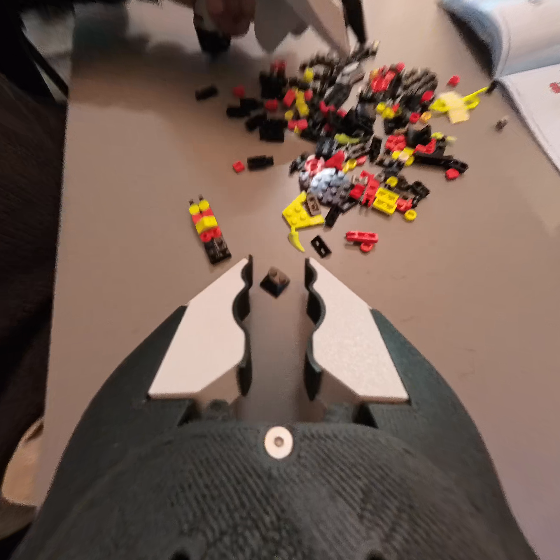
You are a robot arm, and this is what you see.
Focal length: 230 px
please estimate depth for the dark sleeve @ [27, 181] Approximately 17.7 cm.
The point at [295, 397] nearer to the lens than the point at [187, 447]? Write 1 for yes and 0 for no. 0
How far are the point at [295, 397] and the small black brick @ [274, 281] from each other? Close to 7.6 cm.
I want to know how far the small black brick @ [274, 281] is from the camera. I'd estimate 16.7 cm.
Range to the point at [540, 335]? The depth is 15.1 cm.
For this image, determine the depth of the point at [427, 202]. I'd estimate 18.4 cm.
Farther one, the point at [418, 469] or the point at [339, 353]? The point at [339, 353] is deeper.
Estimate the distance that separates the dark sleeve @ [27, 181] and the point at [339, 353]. Approximately 25.3 cm.
